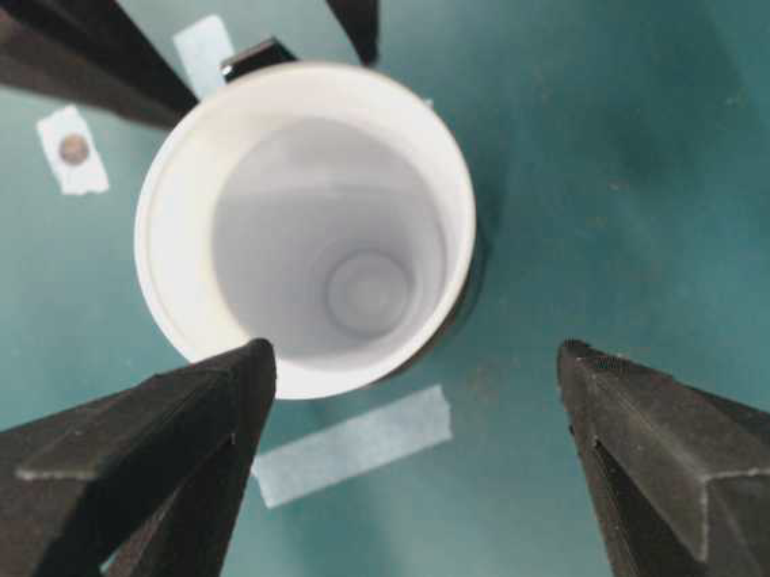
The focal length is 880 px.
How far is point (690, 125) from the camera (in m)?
0.270
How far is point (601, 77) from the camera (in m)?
0.273
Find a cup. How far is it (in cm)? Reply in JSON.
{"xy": [305, 232], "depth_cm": 25.7}
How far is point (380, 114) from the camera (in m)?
0.209
